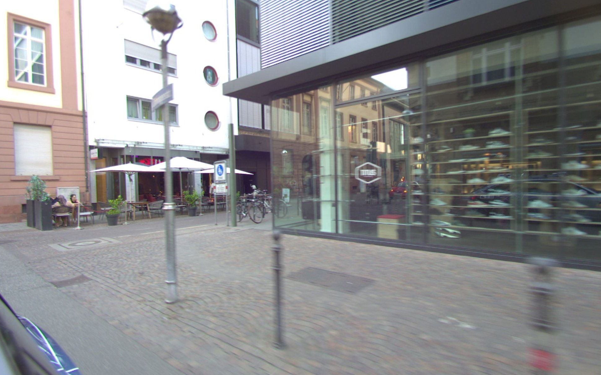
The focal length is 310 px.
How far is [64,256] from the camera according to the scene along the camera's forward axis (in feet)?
22.2

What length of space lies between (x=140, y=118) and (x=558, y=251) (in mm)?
18096

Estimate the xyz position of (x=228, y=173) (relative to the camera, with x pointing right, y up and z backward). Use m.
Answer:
(-2.45, 0.46, -10.65)

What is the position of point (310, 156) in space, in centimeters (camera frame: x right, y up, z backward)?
(26, 81, -840)

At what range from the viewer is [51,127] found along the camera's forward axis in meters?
13.8

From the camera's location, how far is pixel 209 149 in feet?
66.3

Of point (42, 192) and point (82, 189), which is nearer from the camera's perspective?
point (42, 192)

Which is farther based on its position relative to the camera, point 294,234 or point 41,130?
point 41,130

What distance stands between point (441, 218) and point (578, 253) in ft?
6.54

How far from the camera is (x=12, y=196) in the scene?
12763mm

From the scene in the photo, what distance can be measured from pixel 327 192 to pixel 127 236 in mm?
6135

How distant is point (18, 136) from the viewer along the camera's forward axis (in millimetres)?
13084

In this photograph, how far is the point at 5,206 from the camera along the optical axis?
41.2 feet

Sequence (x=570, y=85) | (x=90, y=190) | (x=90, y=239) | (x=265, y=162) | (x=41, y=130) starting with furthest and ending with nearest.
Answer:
(x=265, y=162) → (x=90, y=190) → (x=41, y=130) → (x=90, y=239) → (x=570, y=85)

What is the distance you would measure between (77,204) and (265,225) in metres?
8.23

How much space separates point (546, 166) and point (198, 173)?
15982 mm

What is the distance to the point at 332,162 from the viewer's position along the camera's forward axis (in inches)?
312

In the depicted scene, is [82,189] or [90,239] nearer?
[90,239]

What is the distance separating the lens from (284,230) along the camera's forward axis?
27.6 ft

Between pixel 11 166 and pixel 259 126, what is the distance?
14280 millimetres

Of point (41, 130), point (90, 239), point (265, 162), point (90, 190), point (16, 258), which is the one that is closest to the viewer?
point (16, 258)

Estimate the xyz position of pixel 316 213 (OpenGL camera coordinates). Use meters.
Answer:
(0.42, -0.68, -8.39)

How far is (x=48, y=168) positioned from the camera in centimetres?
1385
